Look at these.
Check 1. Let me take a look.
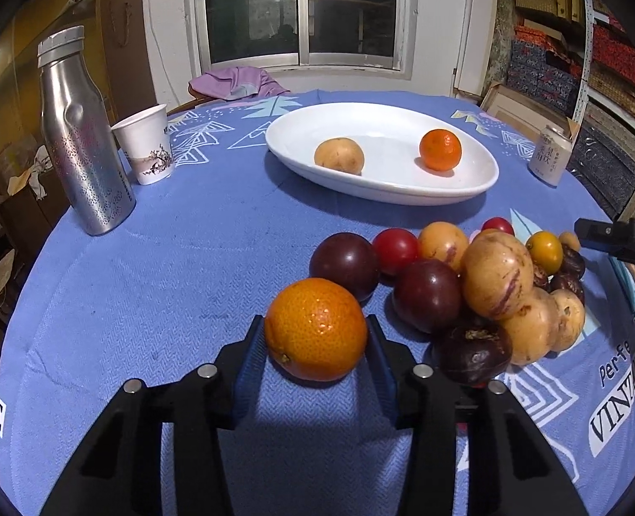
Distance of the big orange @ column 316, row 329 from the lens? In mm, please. about 96 mm
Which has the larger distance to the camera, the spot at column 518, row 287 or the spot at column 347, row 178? the spot at column 347, row 178
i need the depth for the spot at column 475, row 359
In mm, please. about 92 mm
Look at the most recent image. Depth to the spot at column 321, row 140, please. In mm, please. about 290 mm
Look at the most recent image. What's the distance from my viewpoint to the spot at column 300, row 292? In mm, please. about 106 mm
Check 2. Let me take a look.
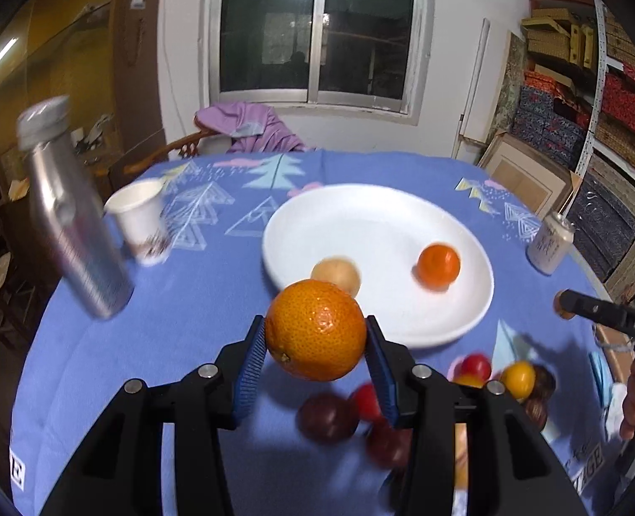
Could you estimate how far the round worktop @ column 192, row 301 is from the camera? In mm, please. about 235 mm
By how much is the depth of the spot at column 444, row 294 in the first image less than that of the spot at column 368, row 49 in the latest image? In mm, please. 939 mm
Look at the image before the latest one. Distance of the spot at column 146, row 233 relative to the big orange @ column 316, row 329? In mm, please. about 190 mm
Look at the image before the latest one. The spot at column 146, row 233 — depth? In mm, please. about 196 mm
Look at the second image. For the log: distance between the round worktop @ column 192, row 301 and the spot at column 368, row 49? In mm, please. about 1497 mm
